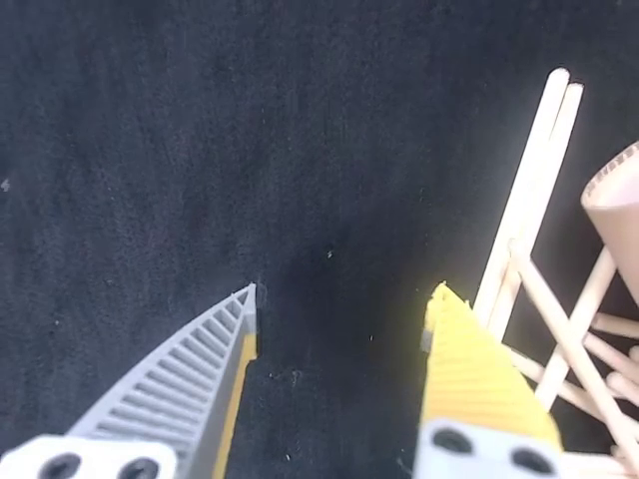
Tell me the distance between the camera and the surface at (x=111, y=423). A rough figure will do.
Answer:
approx. 79 mm
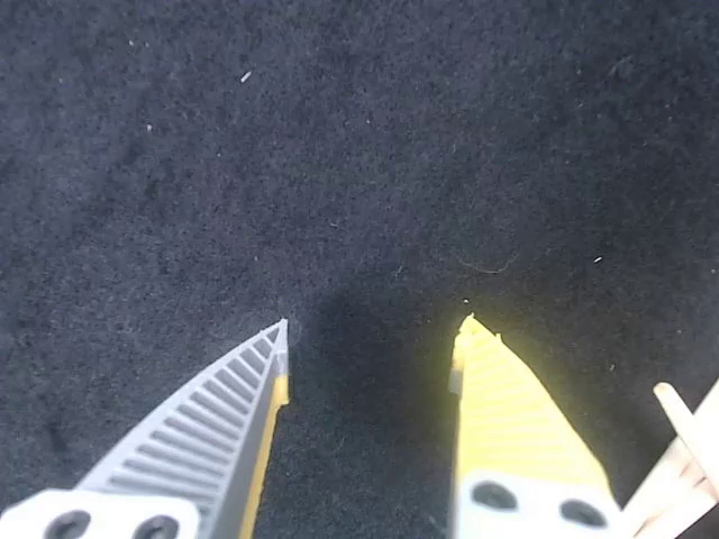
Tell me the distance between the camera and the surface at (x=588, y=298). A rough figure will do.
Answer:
approx. 134 mm
